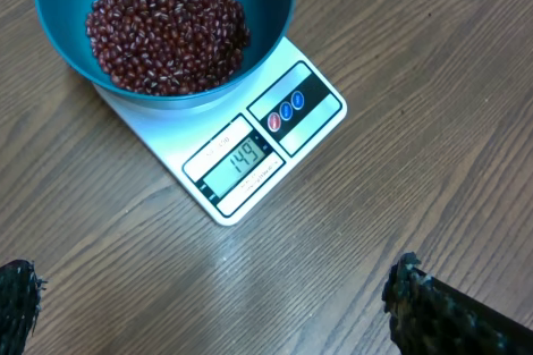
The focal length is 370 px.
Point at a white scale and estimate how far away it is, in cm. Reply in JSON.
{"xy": [230, 144], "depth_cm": 29.7}
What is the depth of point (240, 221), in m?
0.302
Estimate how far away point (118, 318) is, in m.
0.278
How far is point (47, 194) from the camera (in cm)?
29.6
